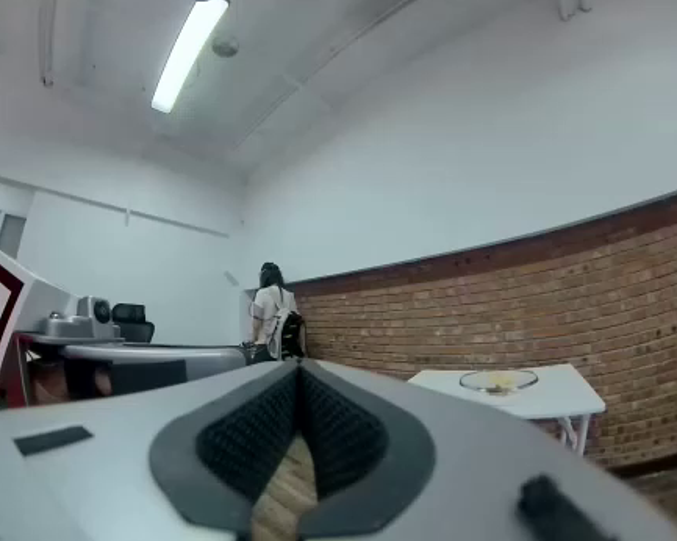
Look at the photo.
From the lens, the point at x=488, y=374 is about 114.0 cm away.
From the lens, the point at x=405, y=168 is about 168.1 cm away.
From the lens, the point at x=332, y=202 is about 211.8 cm away.
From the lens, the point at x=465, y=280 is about 148.6 cm away.
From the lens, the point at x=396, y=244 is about 167.2 cm away.
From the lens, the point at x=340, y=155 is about 212.8 cm away.
